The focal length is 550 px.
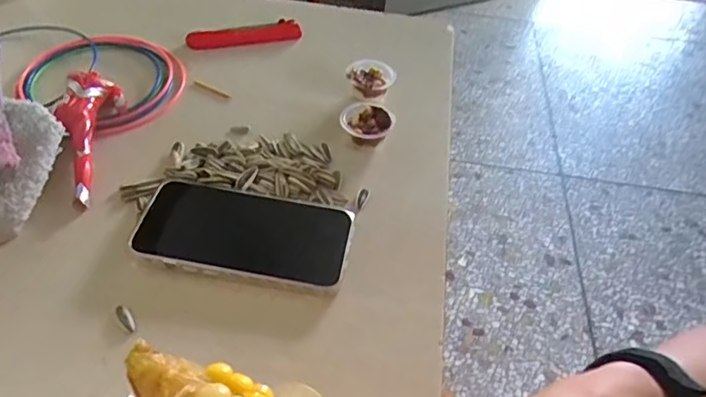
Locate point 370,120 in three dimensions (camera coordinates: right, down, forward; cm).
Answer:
(1.4, -6.5, 45.4)

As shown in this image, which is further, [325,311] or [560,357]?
[560,357]

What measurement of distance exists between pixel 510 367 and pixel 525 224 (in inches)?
15.02

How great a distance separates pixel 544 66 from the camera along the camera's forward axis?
1770 millimetres

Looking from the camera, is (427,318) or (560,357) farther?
(560,357)

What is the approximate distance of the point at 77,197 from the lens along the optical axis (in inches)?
15.50

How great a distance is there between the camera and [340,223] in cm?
39.6

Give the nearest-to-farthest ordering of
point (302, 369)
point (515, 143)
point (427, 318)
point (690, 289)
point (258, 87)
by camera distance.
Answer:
point (302, 369) < point (427, 318) < point (258, 87) < point (690, 289) < point (515, 143)

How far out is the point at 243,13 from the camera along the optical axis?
56.7cm

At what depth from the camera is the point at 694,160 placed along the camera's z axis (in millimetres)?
1603

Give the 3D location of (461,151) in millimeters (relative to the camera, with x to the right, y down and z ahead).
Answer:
(279, -121, 1412)

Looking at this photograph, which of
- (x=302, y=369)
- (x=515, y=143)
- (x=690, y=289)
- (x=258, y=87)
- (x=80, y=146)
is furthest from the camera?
(x=515, y=143)

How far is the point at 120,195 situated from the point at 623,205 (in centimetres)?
133.2

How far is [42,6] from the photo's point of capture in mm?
586

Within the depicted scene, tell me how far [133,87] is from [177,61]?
4.8 cm

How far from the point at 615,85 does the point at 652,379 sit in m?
1.782

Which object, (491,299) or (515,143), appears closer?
(491,299)

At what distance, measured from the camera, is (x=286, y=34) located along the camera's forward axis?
54.7 centimetres

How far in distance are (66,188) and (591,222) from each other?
1.242 m

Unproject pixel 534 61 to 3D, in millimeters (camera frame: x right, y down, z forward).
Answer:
(574, -434, 1729)

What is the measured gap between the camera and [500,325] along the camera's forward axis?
1.128m

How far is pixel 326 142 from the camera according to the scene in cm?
46.0

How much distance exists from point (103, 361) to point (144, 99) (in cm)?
25.3
